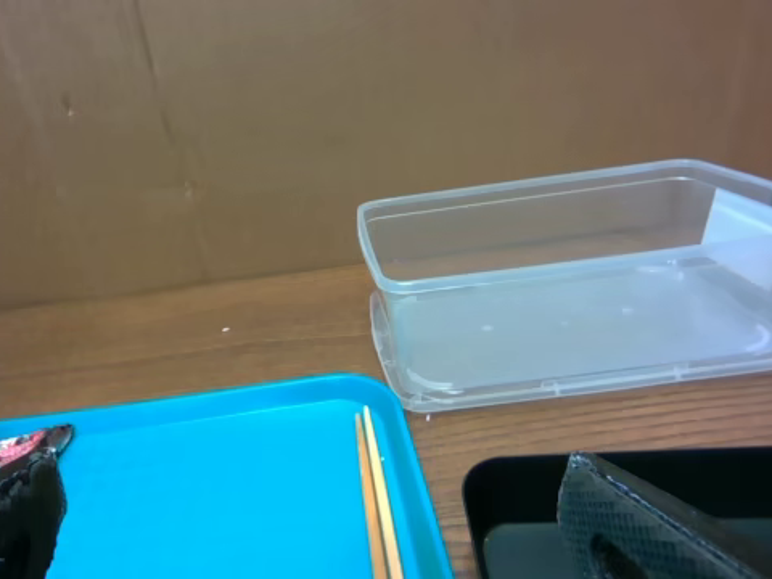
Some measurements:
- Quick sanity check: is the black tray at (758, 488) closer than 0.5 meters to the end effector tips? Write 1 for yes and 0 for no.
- 1
